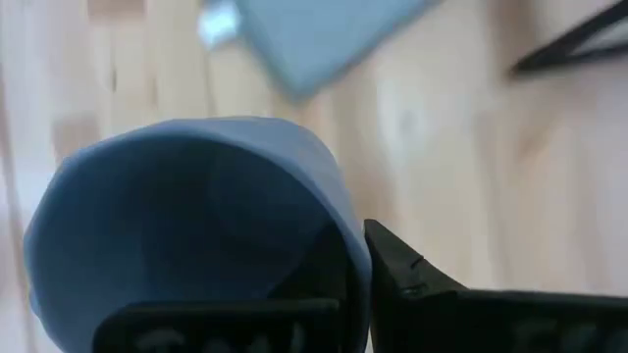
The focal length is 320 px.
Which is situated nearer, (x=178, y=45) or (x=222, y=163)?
(x=222, y=163)

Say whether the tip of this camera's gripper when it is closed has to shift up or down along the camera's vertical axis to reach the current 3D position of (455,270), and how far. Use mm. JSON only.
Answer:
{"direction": "down", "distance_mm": 50}

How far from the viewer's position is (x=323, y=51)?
0.23 m

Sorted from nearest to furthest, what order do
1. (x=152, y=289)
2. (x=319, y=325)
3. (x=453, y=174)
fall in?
(x=319, y=325) < (x=152, y=289) < (x=453, y=174)

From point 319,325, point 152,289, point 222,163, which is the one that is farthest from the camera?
point 222,163

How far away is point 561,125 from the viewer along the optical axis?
0.777ft

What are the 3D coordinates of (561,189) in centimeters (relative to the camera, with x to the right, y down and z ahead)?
(18.5, 0.8, 23.7)

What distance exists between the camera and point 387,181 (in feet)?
0.78

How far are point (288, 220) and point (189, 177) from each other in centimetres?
4.9

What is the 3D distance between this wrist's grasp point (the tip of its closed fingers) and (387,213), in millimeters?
136

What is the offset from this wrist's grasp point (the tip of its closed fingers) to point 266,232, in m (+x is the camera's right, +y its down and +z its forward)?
(-0.035, 0.008, 0.049)

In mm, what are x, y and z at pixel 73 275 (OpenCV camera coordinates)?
(-75, 30, 97)

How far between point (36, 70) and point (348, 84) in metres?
0.25

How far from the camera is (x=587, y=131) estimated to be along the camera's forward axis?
236 millimetres

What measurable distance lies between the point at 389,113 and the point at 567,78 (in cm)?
13.6

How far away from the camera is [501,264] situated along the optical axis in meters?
0.24

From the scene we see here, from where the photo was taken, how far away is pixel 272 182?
5.89 inches

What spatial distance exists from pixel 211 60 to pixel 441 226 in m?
0.21

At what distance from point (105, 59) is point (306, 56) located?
159 millimetres

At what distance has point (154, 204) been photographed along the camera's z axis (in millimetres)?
125

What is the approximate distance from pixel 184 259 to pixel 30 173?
0.20 metres

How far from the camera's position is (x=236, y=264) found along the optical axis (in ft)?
0.49

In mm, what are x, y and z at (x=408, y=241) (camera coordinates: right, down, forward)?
(70, 47, 238)

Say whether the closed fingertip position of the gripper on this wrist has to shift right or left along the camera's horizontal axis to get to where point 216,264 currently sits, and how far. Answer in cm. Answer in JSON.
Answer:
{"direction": "left", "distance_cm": 5.6}

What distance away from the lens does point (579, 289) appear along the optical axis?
0.23 metres

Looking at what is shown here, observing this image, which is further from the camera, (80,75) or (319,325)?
(80,75)
